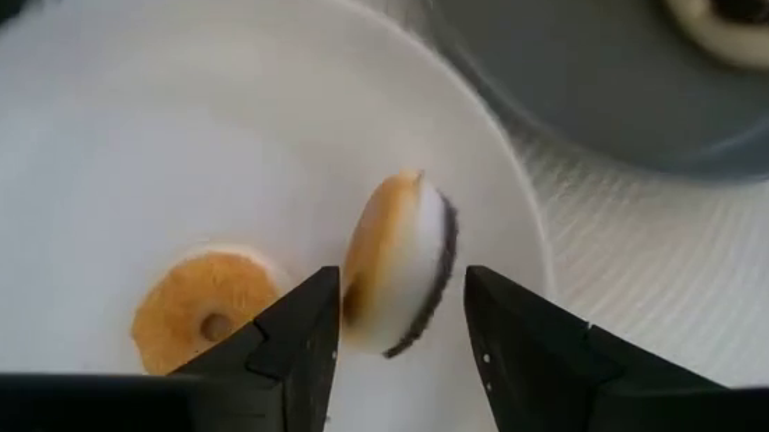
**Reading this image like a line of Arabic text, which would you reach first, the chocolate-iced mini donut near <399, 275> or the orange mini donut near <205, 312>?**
the chocolate-iced mini donut

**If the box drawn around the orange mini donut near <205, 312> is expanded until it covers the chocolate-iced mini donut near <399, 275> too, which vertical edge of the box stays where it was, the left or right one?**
left

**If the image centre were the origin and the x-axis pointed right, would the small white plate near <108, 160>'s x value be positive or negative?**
negative

